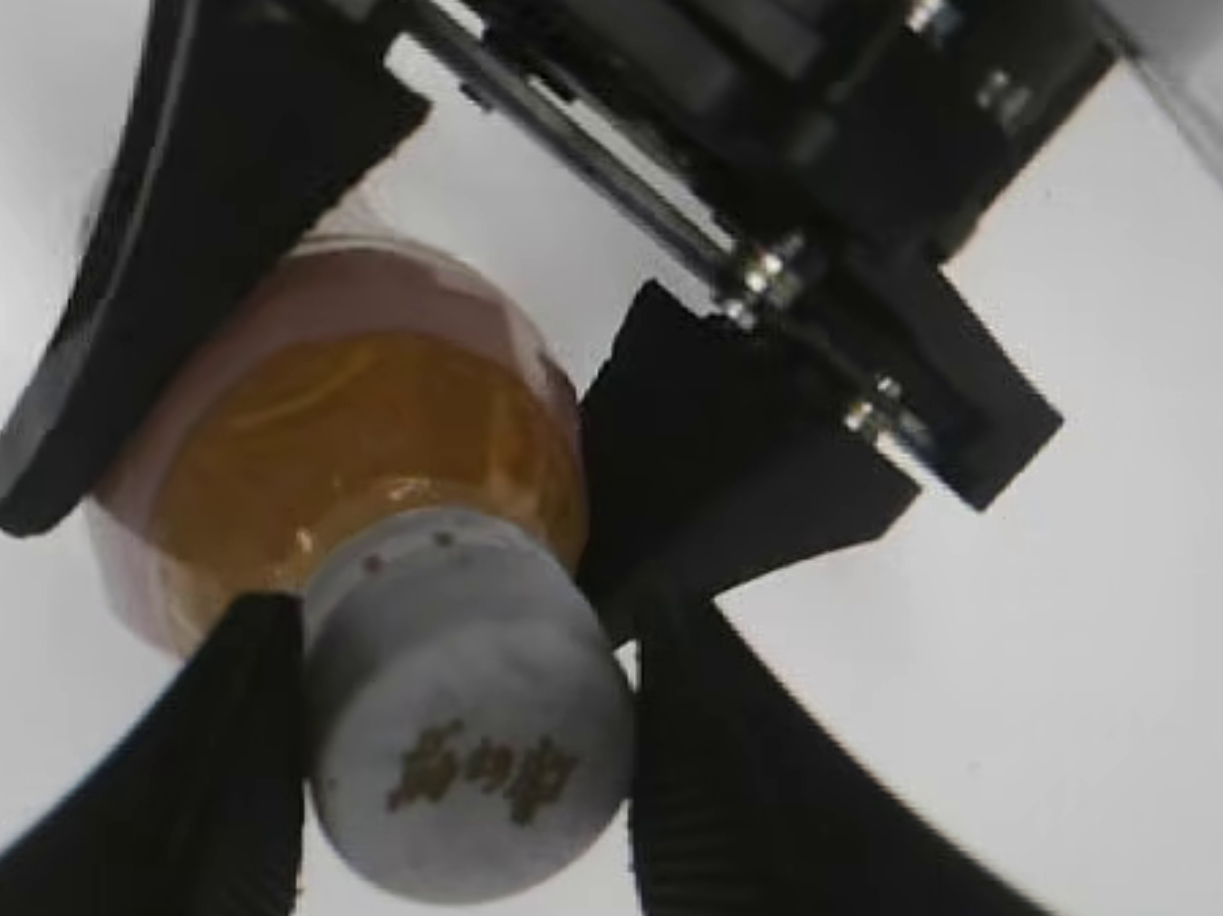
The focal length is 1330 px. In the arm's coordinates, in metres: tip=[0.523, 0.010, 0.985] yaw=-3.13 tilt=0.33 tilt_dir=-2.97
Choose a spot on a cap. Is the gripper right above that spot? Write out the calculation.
Cap: pixel (468, 732)
Going straight down, the gripper lands at: (474, 703)
Gap right in the picture ≈ -0.005 m
Gap up in the picture ≈ 0.005 m (as if seen from straight overhead; perspective puts the point's pixel below the landing spot)
Picture right, in the arm's axes = (cos(yaw), sin(yaw)) = (cos(-3.13), sin(-3.13)) = (-1.000, -0.012)
Picture up, in the arm's axes = (-sin(yaw), cos(yaw)) = (0.012, -1.000)
Move = gap right * picture right + gap up * picture up = -0.005 * (-1.000, -0.012) + 0.005 * (0.012, -1.000) = (0.005, -0.005) m
New position = tip + move = (0.523, 0.010) + (0.005, -0.005) = (0.528, 0.005) m
Length of the move = sqrt(0.005^2 + (-0.005)^2) = 0.007 m
Lined up (within 0.02 m)? 0.007 < 0.02, so yes
